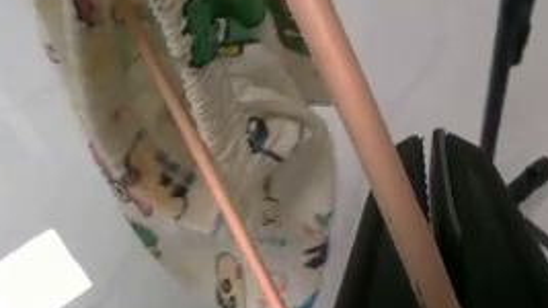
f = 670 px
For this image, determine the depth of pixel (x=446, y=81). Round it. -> approx. 137 cm
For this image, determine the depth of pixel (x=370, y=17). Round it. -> approx. 150 cm
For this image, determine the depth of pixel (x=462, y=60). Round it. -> approx. 140 cm
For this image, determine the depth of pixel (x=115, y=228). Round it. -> approx. 128 cm
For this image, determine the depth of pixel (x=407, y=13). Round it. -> approx. 149 cm
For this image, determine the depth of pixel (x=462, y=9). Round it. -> approx. 147 cm
